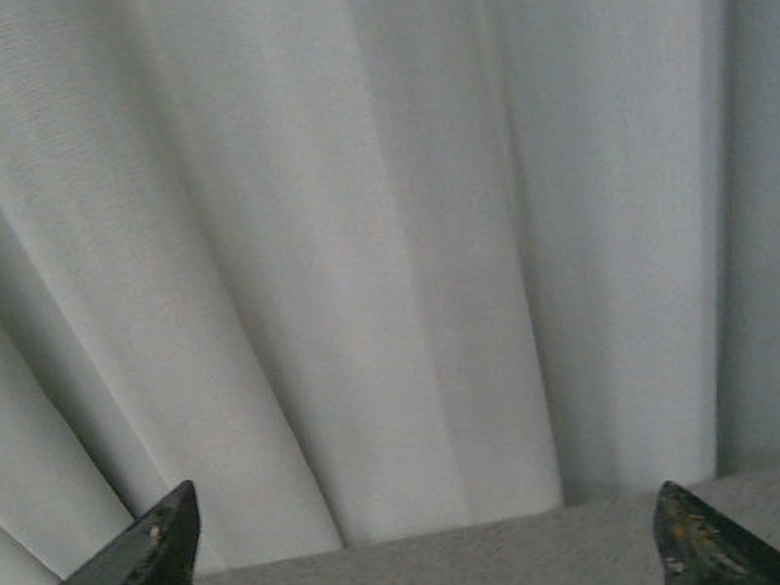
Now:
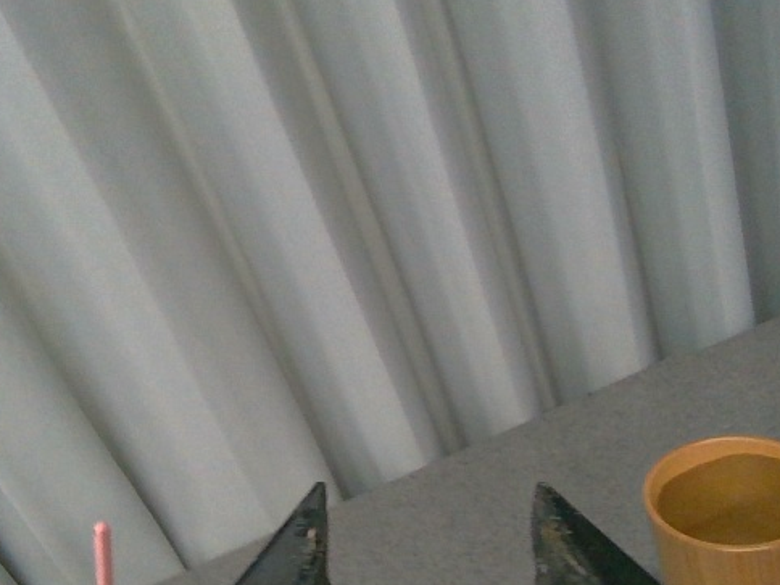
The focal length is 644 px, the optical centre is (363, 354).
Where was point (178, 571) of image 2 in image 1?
[335, 547]
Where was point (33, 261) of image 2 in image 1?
[208, 104]
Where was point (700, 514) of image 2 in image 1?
out of view
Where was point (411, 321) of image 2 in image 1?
[733, 276]
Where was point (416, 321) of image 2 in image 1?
[739, 276]
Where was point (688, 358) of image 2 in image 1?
out of view
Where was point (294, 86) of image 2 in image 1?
out of view
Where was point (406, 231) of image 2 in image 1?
out of view
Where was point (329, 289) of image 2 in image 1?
[662, 221]
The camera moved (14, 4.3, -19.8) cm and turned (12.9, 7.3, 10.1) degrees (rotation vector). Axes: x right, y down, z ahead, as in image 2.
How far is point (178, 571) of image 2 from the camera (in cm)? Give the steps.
In image 1: (335, 547)
Lens distortion: small
Corrected for the turn = (335, 547) rotated by (-12.9, -7.3, -10.1) degrees = (297, 732)
Shift in y = 732 - 571 = 161 px
Pixels from centre = 732 - 354 = 378 px
Depth = (focal length · move down - pixels from centre · move ahead) / shift = (644 · 4.3 - 378 · (-19.8)) / 161 = (2769.2 - (-7484.4)) / 161 = 10253.6 / 161 = 63.7 cm
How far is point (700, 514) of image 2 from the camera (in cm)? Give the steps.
In image 1: out of view, so can't triangulate
Estimated depth ≈ 34.5 cm
